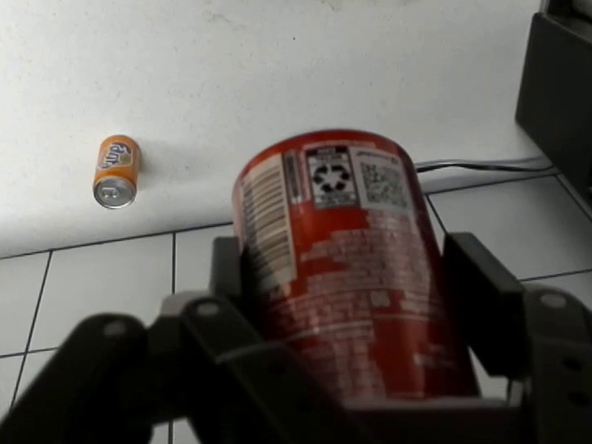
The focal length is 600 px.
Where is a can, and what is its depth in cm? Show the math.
Pixel: (120, 151)
Opposite edges: (96, 169), (138, 174)
Size in the image = √((138 − 96)² + (174 − 169)²) = 42 px
True size ≈ 5.5 cm
Depth = focal length × true size ÷ size in the image = 600 × 5.5 ÷ 42 = 78.6 cm
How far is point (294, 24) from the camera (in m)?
0.760
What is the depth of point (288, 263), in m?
0.145
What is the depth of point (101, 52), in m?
0.766
